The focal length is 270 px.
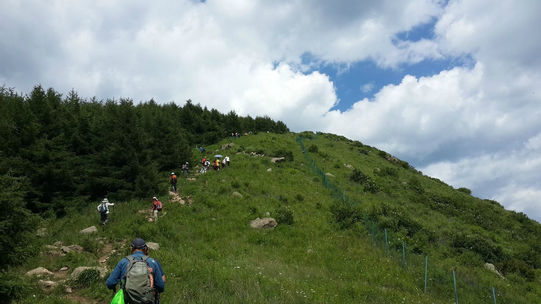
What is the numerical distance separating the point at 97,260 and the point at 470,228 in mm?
25743

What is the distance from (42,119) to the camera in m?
21.3

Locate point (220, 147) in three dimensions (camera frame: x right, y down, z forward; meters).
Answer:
(-7.22, -0.61, 38.81)

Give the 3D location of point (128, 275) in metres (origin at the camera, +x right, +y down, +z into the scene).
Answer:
(-2.42, 2.10, 4.55)

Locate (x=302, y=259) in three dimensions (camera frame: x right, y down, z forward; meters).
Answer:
(1.53, 5.16, 12.80)

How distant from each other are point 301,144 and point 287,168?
1446 centimetres

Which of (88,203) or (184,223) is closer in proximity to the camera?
(184,223)

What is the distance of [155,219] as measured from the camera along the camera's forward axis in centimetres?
1630

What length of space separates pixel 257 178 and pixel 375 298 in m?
17.5

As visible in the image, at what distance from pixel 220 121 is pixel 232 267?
45873 millimetres

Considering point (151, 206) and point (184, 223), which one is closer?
point (184, 223)

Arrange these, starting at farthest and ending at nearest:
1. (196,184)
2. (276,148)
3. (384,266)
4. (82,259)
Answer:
(276,148)
(196,184)
(384,266)
(82,259)

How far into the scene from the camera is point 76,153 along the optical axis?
23.1m

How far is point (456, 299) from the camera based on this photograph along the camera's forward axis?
10531mm

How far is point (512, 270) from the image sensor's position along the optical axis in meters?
14.9

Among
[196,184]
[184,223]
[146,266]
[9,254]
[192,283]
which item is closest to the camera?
[146,266]

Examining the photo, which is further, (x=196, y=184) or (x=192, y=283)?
(x=196, y=184)

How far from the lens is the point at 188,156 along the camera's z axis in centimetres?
3083

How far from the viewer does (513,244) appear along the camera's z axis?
19469 millimetres

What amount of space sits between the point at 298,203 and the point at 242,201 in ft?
14.8

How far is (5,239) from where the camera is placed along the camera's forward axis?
6.30 metres

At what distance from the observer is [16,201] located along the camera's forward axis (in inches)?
261

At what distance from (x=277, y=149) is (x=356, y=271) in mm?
27355
